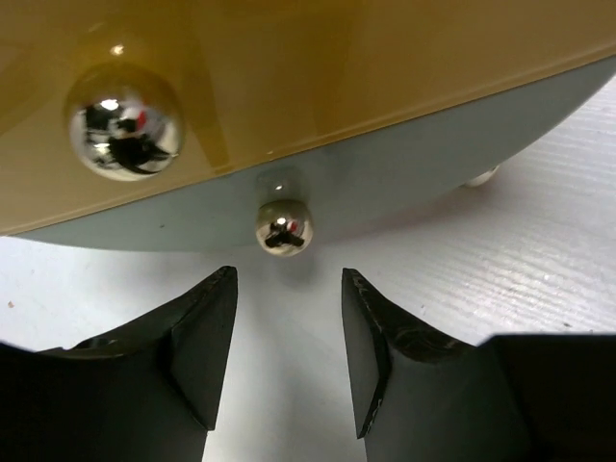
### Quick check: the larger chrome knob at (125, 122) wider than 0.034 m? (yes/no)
no

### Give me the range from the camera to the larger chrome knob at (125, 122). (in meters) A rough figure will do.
approx. 0.07 m

